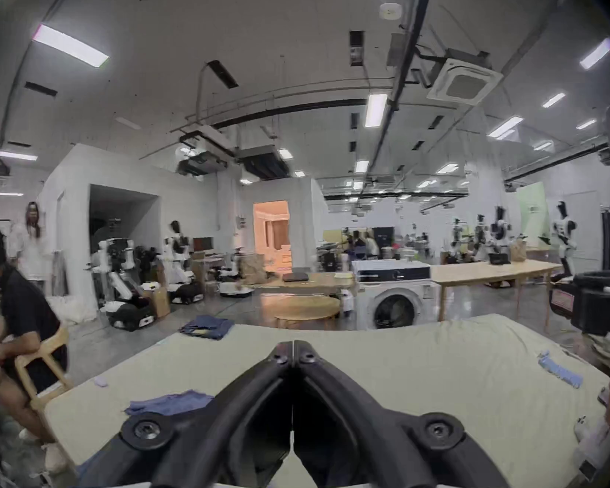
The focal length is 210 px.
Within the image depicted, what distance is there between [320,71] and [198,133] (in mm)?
3296

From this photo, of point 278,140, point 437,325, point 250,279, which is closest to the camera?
point 437,325

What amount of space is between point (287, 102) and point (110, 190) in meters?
5.01

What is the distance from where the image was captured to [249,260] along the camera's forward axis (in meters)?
1.68

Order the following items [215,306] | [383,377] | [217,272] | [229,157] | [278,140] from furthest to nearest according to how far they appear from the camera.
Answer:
[278,140] > [229,157] > [217,272] > [215,306] > [383,377]

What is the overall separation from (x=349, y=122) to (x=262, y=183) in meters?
3.82

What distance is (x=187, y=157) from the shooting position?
5.10m

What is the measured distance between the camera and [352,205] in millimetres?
8631

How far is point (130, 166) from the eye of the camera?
3.25 m

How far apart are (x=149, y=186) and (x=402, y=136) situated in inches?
351.43

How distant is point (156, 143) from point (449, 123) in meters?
10.67

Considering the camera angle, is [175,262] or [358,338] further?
[175,262]

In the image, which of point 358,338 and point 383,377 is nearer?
point 383,377

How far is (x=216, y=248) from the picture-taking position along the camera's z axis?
6.06 m

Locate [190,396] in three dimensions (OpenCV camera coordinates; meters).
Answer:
(-0.359, 0.491, 0.492)

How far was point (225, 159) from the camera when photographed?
231.15 inches

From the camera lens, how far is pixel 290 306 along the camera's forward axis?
2.01 meters

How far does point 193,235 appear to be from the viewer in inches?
205.88

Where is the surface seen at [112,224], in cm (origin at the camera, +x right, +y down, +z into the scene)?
(-272.4, -30.1, 214.6)

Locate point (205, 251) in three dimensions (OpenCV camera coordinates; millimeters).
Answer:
(-2671, 181, 5272)

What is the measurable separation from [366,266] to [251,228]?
18.111 feet

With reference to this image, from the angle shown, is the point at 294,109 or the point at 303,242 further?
the point at 303,242

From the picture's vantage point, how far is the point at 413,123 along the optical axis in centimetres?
637.8
